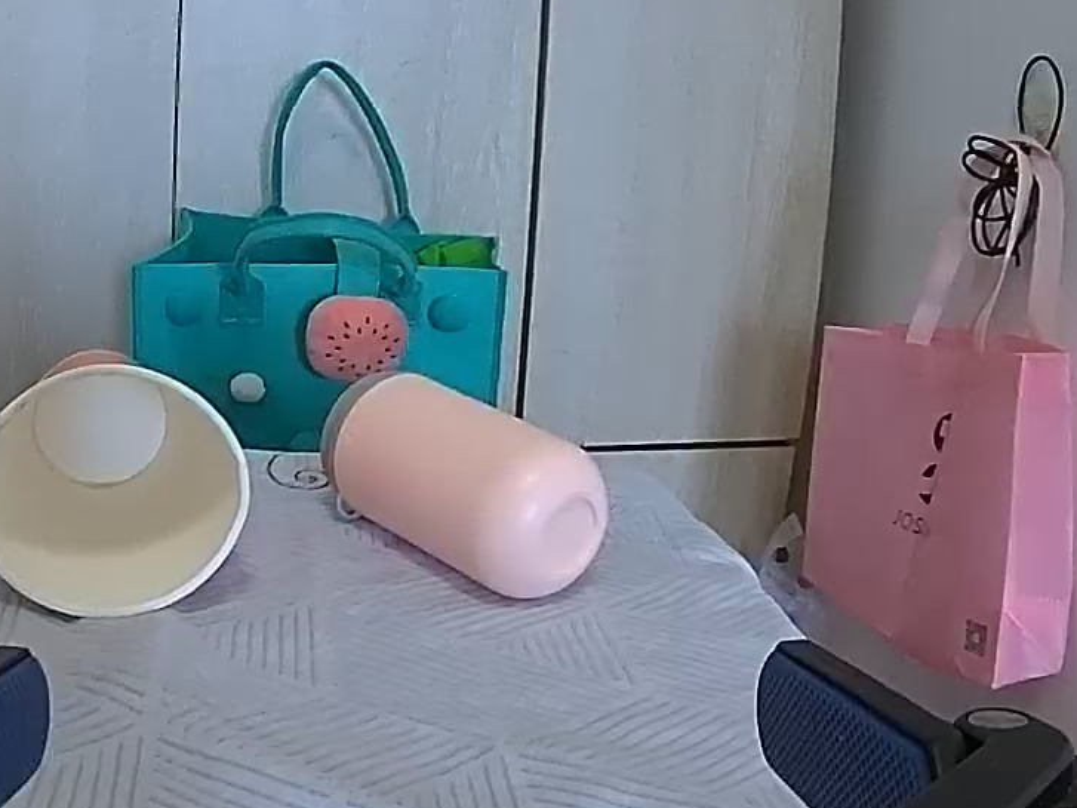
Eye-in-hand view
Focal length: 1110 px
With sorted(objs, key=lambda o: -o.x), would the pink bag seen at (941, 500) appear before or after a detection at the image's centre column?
before
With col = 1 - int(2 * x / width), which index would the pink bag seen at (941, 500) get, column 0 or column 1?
column 0
